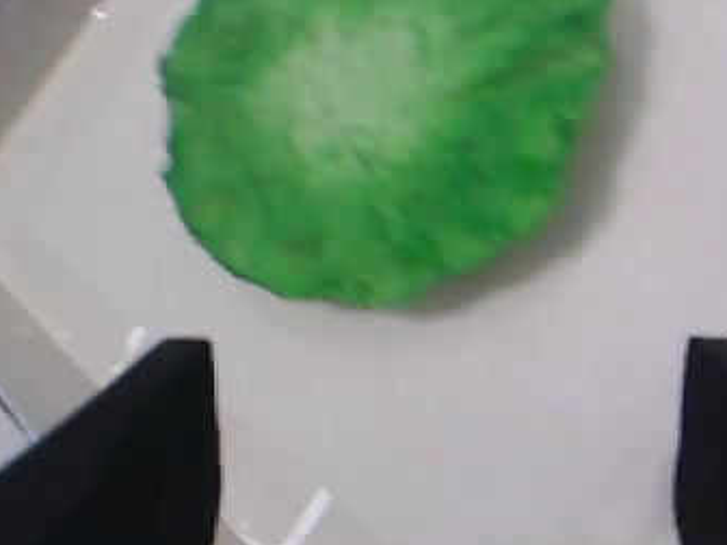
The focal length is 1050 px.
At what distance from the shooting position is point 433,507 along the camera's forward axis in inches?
10.24

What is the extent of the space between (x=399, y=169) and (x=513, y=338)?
50mm

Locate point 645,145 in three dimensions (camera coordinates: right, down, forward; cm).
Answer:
(6.7, -3.0, 24.7)

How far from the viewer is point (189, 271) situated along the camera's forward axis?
302 millimetres

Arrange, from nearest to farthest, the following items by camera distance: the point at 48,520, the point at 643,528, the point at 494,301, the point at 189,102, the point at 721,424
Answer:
1. the point at 48,520
2. the point at 721,424
3. the point at 643,528
4. the point at 494,301
5. the point at 189,102

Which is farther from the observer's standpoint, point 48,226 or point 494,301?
point 48,226

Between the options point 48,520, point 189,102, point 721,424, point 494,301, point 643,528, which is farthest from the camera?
point 189,102

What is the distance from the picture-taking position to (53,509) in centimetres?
8.6

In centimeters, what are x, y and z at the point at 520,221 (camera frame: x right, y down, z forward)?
(3.5, -1.1, 23.4)

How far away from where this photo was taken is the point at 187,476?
4.41 inches

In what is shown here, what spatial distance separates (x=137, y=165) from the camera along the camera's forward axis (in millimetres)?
316

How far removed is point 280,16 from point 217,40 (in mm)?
19

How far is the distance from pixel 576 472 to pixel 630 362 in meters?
0.028

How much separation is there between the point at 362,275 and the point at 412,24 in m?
0.062

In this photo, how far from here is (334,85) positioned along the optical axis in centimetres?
26.1

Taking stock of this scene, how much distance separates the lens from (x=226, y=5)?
0.278 metres

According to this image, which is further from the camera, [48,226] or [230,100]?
[48,226]

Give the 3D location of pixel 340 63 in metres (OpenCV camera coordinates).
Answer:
(-0.006, -0.052, 0.262)

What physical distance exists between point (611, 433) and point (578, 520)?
0.021m

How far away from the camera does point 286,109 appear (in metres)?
0.267

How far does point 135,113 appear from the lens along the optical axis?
1.046ft

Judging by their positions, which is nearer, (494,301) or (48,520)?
(48,520)
